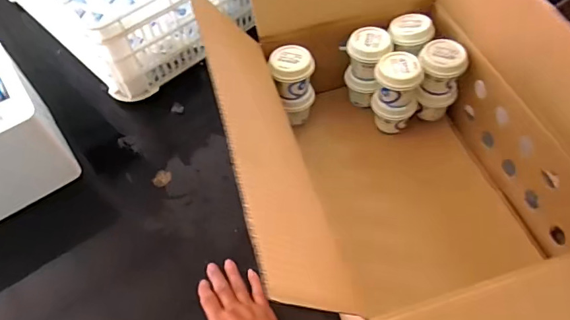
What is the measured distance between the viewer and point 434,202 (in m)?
0.641

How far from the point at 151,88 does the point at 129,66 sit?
6.9 centimetres

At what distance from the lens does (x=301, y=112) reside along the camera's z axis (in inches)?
29.14

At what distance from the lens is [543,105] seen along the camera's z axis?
21.93 inches

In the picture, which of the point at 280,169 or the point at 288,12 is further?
the point at 288,12

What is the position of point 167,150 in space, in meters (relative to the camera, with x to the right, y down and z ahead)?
(-0.244, -0.019, 0.897)

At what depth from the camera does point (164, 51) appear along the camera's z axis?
806mm

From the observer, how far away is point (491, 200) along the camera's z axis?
0.610 meters

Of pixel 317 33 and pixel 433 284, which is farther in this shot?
pixel 317 33

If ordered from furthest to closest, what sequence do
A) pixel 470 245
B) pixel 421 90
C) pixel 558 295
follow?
pixel 421 90
pixel 470 245
pixel 558 295

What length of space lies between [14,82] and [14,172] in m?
0.136

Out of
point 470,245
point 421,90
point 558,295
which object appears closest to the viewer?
point 558,295

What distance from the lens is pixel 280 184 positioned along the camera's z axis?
17.85 inches

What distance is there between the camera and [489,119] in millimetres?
645

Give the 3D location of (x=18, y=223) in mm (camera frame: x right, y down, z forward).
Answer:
(-452, 107, 732)

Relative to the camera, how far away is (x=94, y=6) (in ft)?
2.866

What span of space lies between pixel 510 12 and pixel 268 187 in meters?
0.447

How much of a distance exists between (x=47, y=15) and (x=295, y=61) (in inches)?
24.27

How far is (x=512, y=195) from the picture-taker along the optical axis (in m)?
0.629

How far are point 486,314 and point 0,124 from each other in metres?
0.713

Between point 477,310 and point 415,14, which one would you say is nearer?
point 477,310

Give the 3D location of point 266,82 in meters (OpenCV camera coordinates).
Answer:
(-0.025, -0.107, 0.591)

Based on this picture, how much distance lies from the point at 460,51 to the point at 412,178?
8.00 inches
